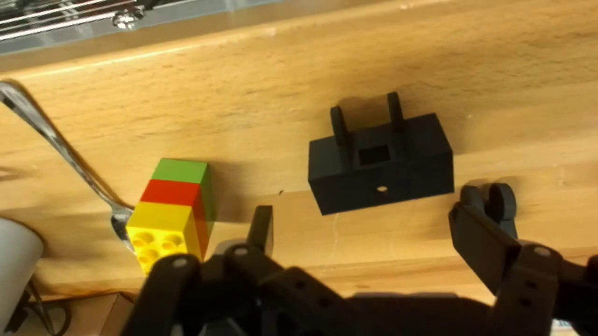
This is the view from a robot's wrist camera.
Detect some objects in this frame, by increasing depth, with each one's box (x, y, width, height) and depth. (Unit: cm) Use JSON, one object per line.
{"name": "black plastic part", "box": [308, 92, 146, 123], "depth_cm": 16.7}
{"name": "colorful toy block", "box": [127, 159, 88, 115], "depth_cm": 19.7}
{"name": "metal fork", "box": [0, 81, 135, 172], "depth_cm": 19.9}
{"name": "black plastic part", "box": [486, 183, 31, 40], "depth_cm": 22.0}
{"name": "white cylinder", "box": [0, 218, 43, 117], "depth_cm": 27.8}
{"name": "cardboard box", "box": [14, 294, 119, 42], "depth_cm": 34.2}

